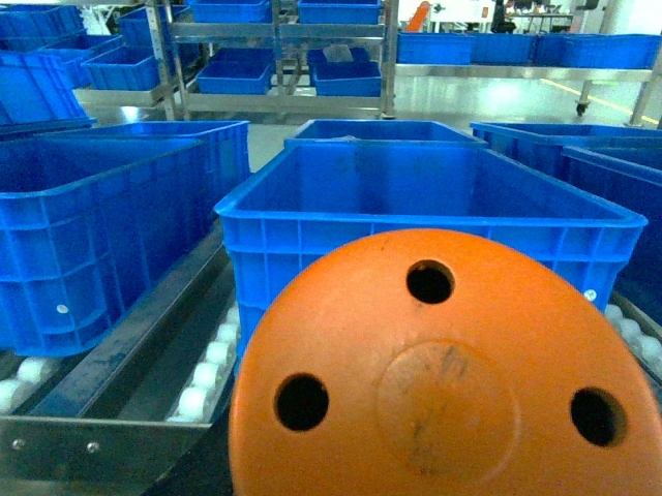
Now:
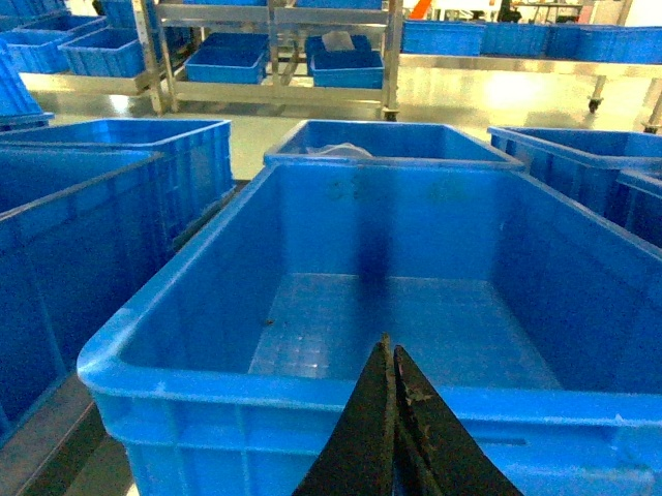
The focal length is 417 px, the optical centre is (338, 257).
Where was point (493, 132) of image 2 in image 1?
[474, 126]
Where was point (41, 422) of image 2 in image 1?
[146, 307]
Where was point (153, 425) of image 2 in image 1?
[254, 241]
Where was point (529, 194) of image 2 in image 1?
[488, 162]
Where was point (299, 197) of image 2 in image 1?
[313, 171]
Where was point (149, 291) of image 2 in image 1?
[236, 193]
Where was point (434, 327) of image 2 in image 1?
hidden
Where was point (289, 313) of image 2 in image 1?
hidden
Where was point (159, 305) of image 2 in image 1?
[244, 199]
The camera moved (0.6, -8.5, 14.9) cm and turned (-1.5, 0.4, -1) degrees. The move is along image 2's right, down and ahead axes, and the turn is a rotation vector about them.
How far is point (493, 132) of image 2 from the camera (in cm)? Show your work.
Match in image 1: (474, 126)
Lens distortion: small
With the camera's turn undone = (474, 126) rotated by (1.5, -0.4, 1) degrees = (474, 117)
Parallax in x = 474 - 493 = -19 px
Pixels from centre = 474 - 338 = 136 px
Depth = (focal length * move right - pixels from centre * move ahead) / parallax = (417 * 0.6 - 136 * 14.9) / (-19) = (250.2 - 2026.4) / (-19) = -1776.2 / (-19) = 93.5 cm
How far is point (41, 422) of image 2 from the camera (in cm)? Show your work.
Match in image 1: (146, 307)
Lens distortion: small
With the camera's turn undone = (146, 307) rotated by (1.5, -0.4, 1) degrees = (142, 293)
Parallax in y = 293 - 422 = -129 px
Pixels from centre = 293 - 257 = 36 px
Depth = (focal length * move down - pixels from centre * move ahead) / parallax = (417 * (-8.5) - 36 * 14.9) / (-129) = (-3544.5 - 536.4) / (-129) = -4080.9 / (-129) = 31.6 cm
